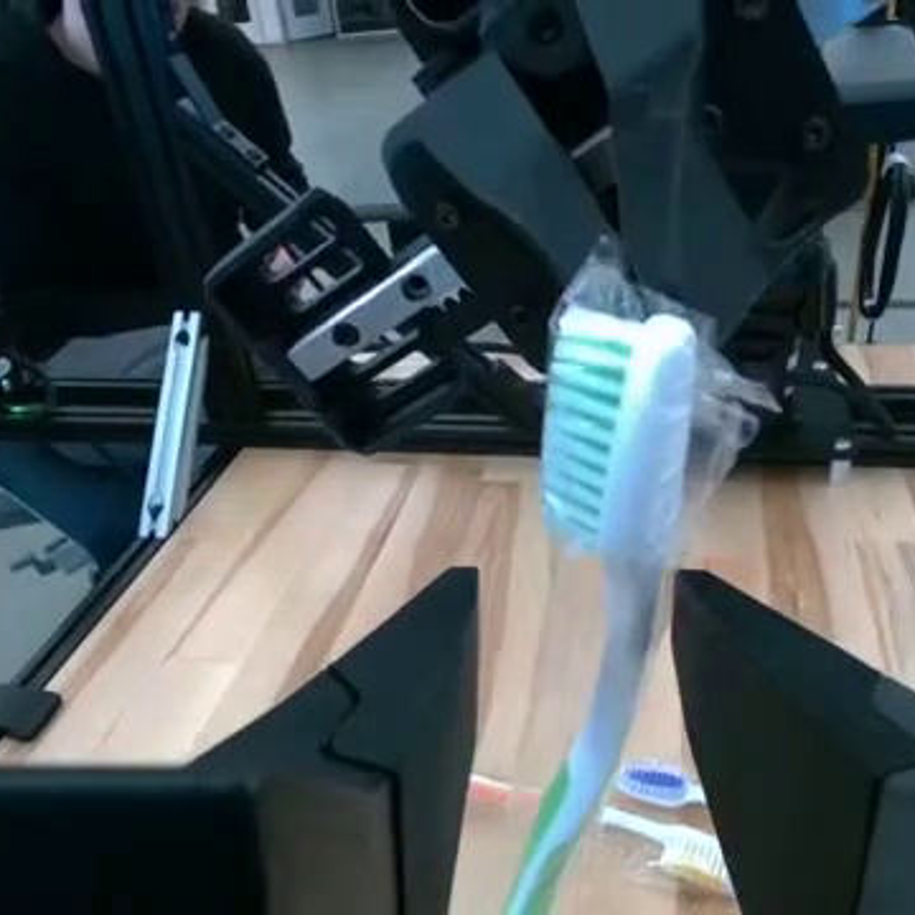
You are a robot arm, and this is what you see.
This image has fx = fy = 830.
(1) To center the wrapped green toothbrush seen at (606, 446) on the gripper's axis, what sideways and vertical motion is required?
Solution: right by 0.1 centimeters, then up by 2.6 centimeters
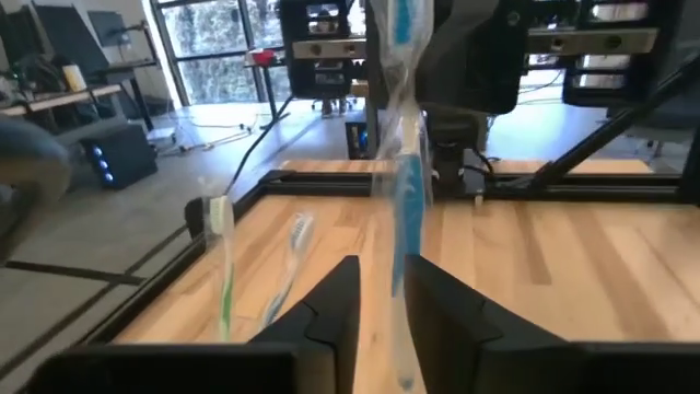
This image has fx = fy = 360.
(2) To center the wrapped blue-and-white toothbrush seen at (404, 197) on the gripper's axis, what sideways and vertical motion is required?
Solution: right by 0.7 centimeters, then up by 1.6 centimeters
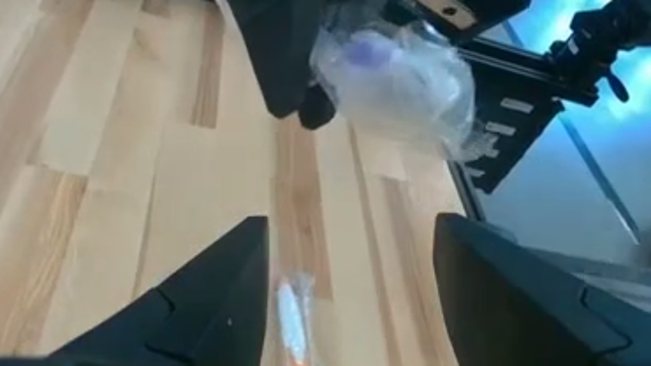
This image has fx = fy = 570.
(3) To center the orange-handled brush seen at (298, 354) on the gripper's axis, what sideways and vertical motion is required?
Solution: left by 1.6 centimeters, then down by 19.4 centimeters
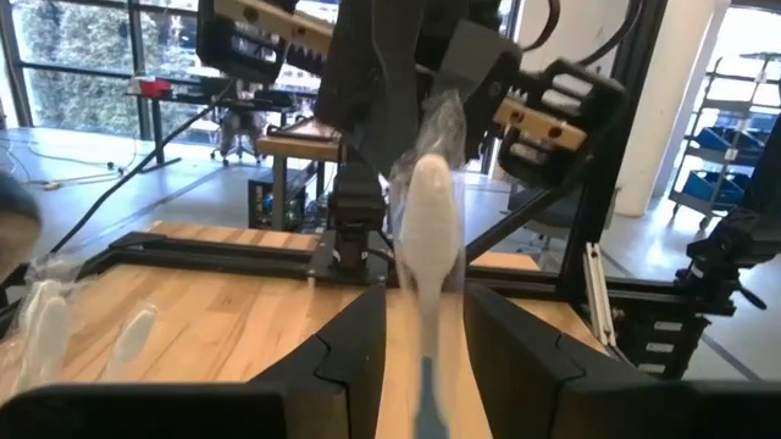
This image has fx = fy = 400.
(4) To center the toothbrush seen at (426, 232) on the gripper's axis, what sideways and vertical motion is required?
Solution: left by 0.2 centimeters, then up by 2.1 centimeters
